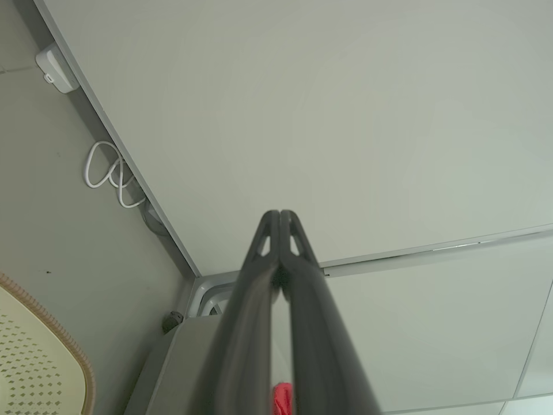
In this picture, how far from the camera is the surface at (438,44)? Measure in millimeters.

Approx. 545 millimeters.

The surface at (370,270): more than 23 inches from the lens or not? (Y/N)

Y.

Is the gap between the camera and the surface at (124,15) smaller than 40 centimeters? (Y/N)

N.

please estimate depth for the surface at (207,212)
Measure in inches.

Approx. 31.6 inches.

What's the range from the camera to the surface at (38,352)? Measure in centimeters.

Approx. 38.9 centimeters.

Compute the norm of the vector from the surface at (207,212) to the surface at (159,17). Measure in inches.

Approx. 18.5 inches.

